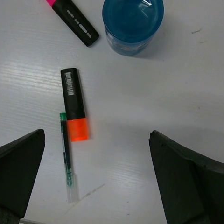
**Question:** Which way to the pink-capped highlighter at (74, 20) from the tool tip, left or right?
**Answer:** left

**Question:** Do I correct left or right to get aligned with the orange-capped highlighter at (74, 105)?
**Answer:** left

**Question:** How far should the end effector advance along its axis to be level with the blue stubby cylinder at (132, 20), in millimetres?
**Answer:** 113 millimetres

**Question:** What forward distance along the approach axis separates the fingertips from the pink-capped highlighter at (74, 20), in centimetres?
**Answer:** 17.2 centimetres

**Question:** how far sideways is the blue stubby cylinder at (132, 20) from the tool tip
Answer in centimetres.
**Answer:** right 3.6 centimetres

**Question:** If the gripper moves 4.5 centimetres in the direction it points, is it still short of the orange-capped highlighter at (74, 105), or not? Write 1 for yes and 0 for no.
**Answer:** 1

